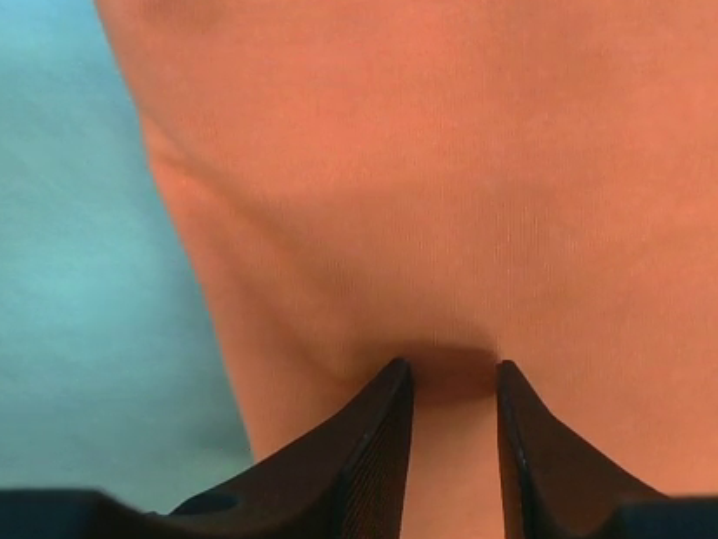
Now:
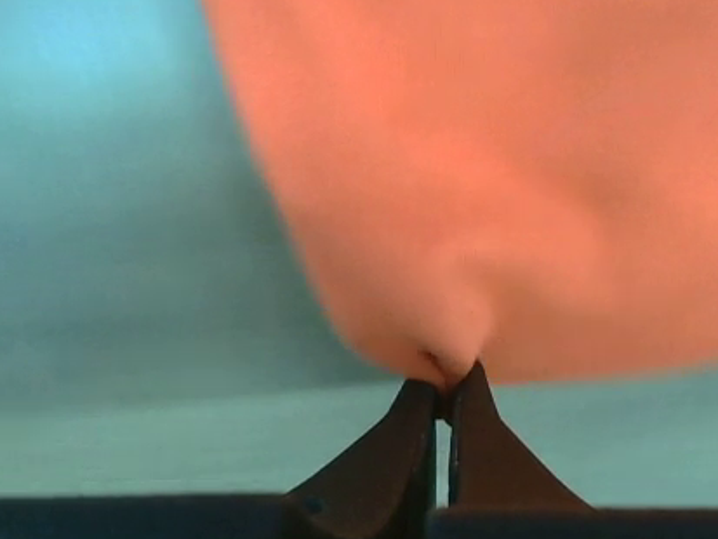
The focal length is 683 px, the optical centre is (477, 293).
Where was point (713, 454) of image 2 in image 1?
out of view
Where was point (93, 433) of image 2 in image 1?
out of view
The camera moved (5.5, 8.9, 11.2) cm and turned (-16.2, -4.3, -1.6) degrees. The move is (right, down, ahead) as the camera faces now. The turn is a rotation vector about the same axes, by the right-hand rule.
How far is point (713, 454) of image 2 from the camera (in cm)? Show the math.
Same point in image 1: out of view, so can't triangulate
Depth ≈ 20.0 cm
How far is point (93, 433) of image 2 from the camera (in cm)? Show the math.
Same point in image 1: out of view, so can't triangulate
Depth ≈ 15.4 cm
